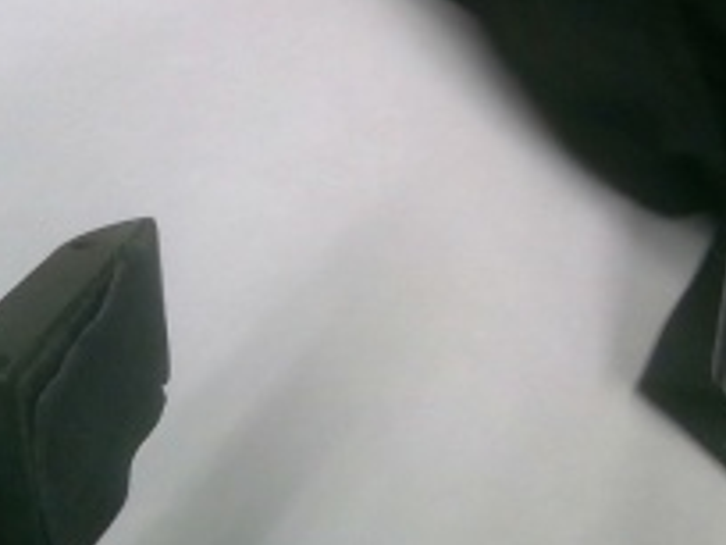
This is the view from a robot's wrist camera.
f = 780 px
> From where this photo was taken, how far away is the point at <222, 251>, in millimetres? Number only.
174
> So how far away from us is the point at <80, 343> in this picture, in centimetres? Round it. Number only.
8
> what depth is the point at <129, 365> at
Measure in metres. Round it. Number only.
0.09
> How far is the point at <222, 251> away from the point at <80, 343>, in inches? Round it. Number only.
4
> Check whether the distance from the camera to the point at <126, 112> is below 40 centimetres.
Yep
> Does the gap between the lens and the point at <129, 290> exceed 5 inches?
Nope
